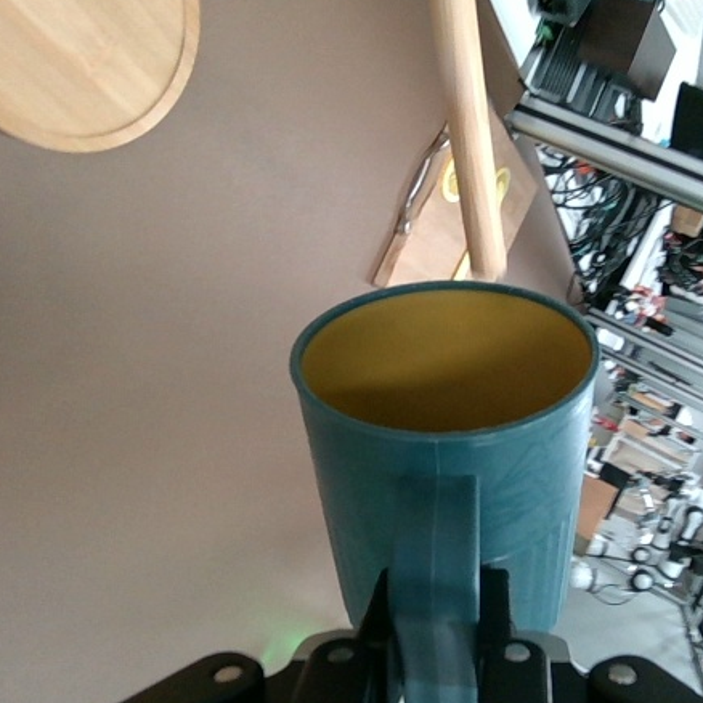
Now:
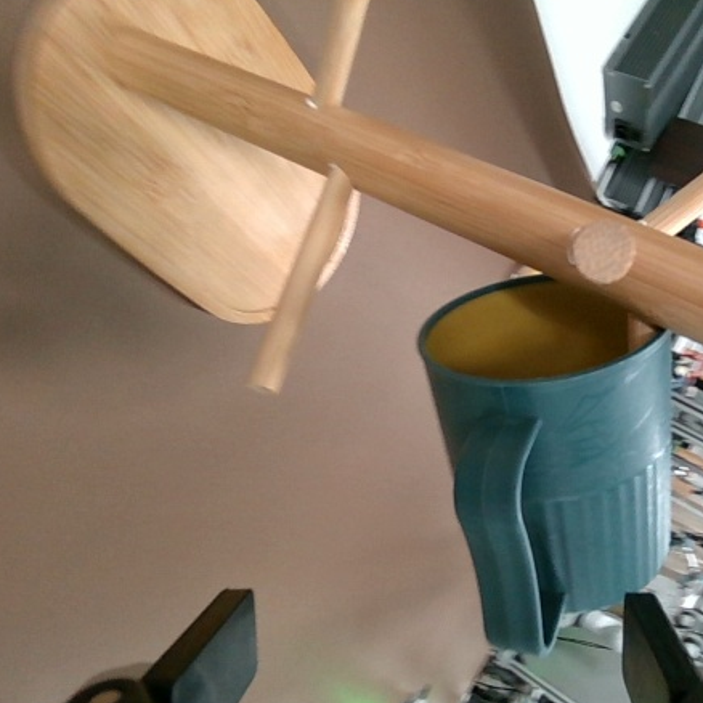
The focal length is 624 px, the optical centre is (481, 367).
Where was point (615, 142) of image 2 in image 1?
[540, 18]
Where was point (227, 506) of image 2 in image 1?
[77, 395]
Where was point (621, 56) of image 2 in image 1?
out of view
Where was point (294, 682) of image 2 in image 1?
[208, 611]
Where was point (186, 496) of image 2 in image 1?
[14, 376]
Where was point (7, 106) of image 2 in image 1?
out of view
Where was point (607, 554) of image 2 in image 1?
moved
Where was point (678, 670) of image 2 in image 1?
on the gripper
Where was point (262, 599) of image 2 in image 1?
[148, 513]
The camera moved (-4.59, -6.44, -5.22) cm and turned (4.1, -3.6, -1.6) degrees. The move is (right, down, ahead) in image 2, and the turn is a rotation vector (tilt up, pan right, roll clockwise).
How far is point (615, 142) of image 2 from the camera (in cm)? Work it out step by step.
Match in image 1: (540, 18)
Lens distortion: small
With the camera's turn undone = (540, 18) rotated by (-4.1, 3.6, 1.6) degrees = (586, 74)
Disparity in y = 74 - 142 = -68 px
Pixels from centre = 74 - 367 = -293 px
Depth = (focal length * move down - pixels from centre * move ahead) / disparity = (624 * (-6.44) - (-293) * (-5.22)) / (-68) = (-4018.56 - 1529.46) / (-68) = -5548.02 / (-68) = 81.6 cm
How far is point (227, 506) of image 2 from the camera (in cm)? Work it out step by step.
Match in image 1: (77, 395)
Lens distortion: small
With the camera's turn undone = (77, 395) rotated by (-4.1, 3.6, 1.6) degrees = (127, 428)
Disparity in x = 127 - 227 = -100 px
Pixels from centre = 127 - 481 = -354 px
Depth = (focal length * move right - pixels from centre * move ahead) / disparity = (624 * (-4.59) - (-354) * (-5.22)) / (-100) = (-2864.16 - 1847.88) / (-100) = -4712.04 / (-100) = 47.1 cm
